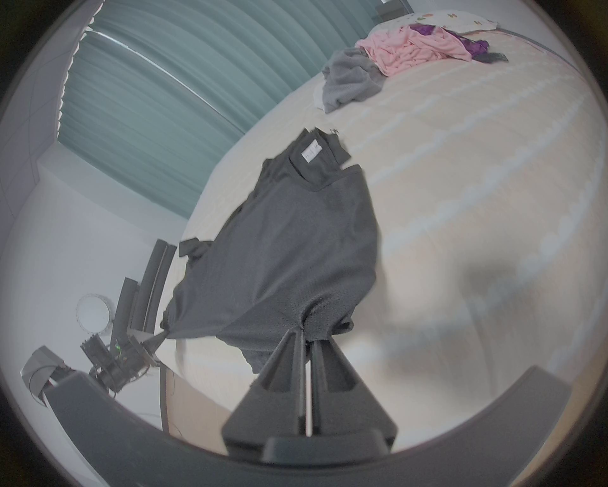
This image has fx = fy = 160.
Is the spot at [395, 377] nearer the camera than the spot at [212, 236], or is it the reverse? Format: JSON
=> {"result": "spot at [395, 377]"}
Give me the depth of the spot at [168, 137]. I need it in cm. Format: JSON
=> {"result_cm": 116.6}
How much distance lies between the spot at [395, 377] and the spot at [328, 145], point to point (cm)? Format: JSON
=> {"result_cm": 26.8}
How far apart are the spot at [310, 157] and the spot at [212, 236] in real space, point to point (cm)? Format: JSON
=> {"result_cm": 33.7}
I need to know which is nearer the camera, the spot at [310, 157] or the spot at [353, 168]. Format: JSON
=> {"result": "spot at [353, 168]"}
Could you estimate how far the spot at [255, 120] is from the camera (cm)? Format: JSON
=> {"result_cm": 123.2}
